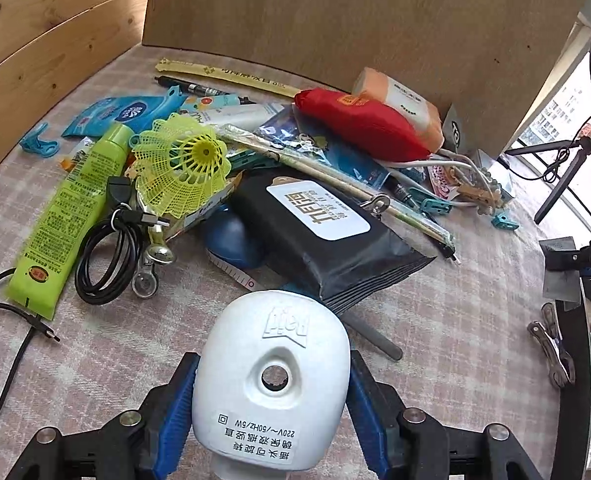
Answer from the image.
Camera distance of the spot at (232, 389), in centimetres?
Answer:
About 8 centimetres.
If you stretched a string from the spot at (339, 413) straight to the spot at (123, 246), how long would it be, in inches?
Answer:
About 6 inches.
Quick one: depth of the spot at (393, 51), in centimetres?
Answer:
About 29 centimetres.
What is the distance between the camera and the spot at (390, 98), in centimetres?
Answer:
About 28 centimetres.
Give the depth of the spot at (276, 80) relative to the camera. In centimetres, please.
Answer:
About 33 centimetres.
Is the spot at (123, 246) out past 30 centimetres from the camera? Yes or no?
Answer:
No.
